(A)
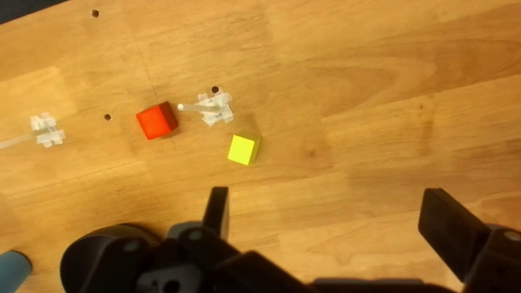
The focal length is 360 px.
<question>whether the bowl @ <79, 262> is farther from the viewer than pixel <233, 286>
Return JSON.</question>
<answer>{"value": true}</answer>
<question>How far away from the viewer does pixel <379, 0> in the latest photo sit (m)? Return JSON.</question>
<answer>{"value_m": 0.404}</answer>
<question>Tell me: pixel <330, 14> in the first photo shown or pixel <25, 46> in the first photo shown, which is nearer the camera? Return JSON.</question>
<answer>{"value": "pixel <330, 14> in the first photo shown"}</answer>
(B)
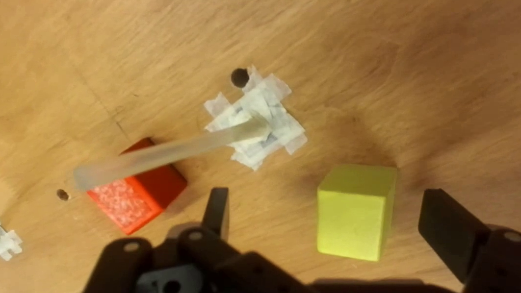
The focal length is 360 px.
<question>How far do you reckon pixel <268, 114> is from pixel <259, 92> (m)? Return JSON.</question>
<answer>{"value_m": 0.011}</answer>
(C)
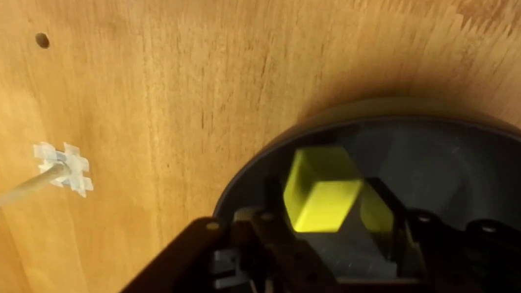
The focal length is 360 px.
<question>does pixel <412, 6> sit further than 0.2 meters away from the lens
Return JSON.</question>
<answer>{"value": false}</answer>
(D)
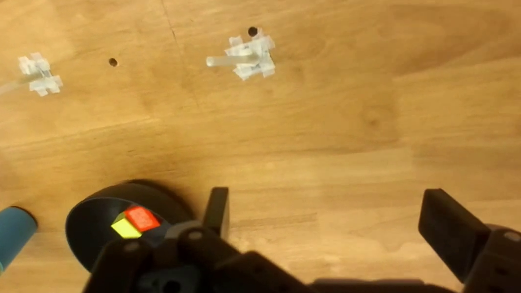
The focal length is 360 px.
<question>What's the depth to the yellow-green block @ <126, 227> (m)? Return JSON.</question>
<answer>{"value_m": 0.474}</answer>
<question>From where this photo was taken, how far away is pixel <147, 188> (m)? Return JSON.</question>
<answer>{"value_m": 0.449}</answer>
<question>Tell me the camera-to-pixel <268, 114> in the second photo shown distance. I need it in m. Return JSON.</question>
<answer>{"value_m": 0.177}</answer>
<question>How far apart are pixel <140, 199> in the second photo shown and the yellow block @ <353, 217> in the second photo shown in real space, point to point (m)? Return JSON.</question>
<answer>{"value_m": 0.108}</answer>
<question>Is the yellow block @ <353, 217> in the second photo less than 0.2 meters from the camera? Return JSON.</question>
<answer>{"value": true}</answer>
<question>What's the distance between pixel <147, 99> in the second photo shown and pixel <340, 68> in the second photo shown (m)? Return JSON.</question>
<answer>{"value_m": 0.103}</answer>
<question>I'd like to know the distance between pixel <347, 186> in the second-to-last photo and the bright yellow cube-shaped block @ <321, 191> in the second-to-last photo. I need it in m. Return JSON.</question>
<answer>{"value_m": 0.012}</answer>
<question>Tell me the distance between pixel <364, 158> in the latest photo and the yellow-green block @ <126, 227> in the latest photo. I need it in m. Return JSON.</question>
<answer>{"value_m": 0.317}</answer>
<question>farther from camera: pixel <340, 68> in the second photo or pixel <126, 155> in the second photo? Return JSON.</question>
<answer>{"value": "pixel <340, 68> in the second photo"}</answer>
